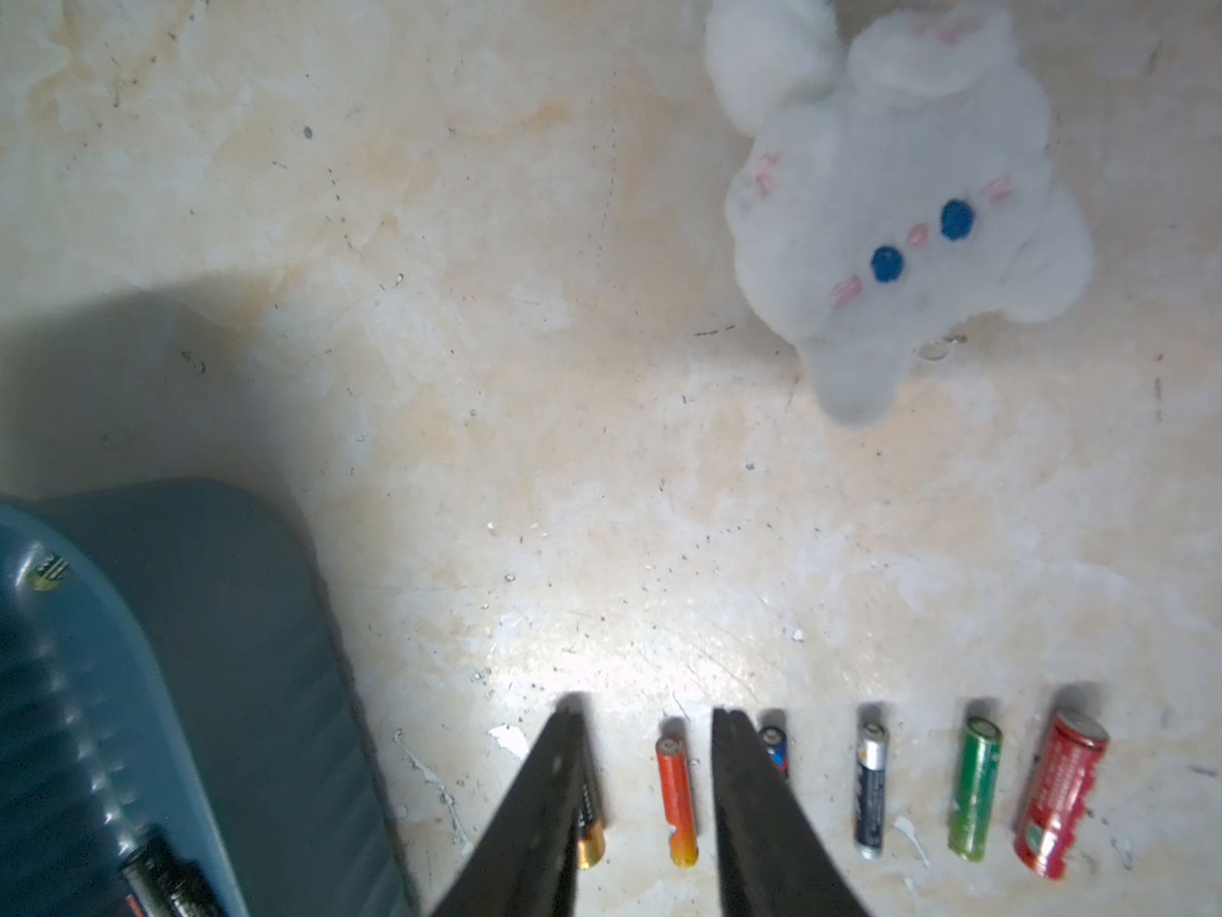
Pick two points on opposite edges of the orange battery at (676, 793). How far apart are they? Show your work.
Real size: about 4.5 cm
Edges: (669, 733), (685, 867)
Size in pixels = sqrt((685 - 669)^2 + (867 - 733)^2) = 135 px
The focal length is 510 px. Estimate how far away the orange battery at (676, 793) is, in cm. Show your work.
Distance from the camera = focal length * real size / size in pixels = 510 * 4.5 / 135 = 17.0 cm
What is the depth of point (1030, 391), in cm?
14.7
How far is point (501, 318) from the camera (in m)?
0.167
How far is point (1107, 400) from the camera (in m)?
0.145
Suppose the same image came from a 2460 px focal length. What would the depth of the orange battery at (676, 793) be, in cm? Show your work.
Distance from the camera = focal length * real size / size in pixels = 2460 * 4.5 / 135 = 82.0 cm
